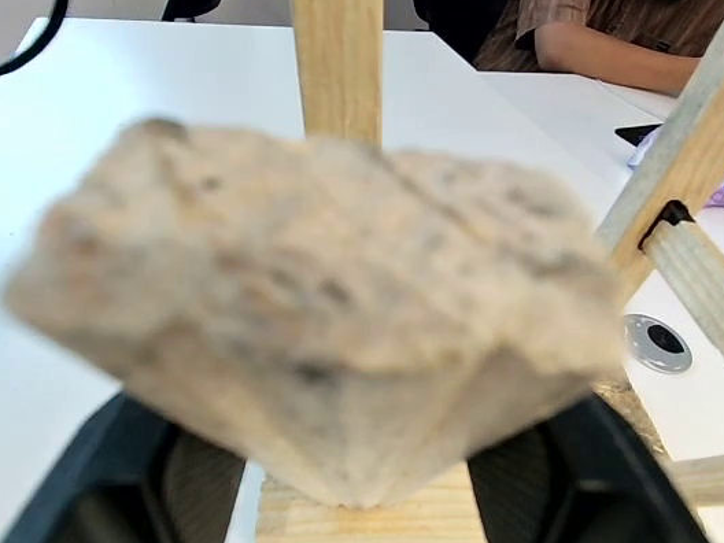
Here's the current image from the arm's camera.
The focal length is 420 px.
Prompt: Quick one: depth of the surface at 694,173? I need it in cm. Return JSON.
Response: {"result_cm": 17}

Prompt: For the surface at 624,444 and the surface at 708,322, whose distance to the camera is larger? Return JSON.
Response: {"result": "surface at 708,322"}

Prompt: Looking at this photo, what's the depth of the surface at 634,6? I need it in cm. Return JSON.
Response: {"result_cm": 85}

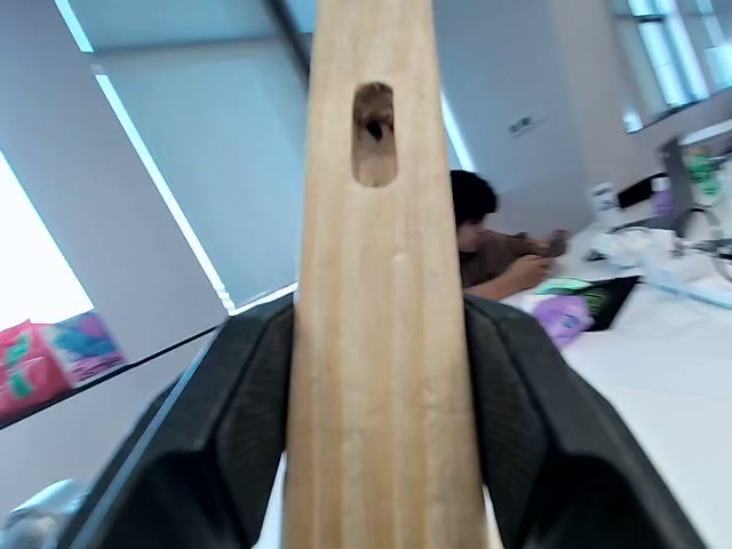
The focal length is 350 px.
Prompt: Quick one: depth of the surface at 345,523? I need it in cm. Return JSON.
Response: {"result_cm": 7}

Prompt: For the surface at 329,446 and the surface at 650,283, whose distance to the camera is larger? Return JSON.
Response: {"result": "surface at 650,283"}

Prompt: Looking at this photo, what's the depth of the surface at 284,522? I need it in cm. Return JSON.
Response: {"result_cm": 7}

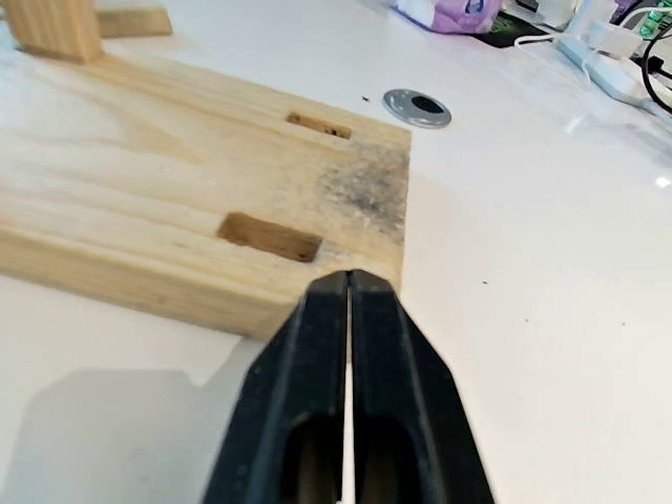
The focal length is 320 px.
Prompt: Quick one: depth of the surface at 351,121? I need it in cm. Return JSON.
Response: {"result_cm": 18}

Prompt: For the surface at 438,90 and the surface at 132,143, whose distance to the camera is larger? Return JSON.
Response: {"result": "surface at 438,90"}

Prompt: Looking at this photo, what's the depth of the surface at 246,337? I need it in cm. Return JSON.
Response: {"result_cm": 11}

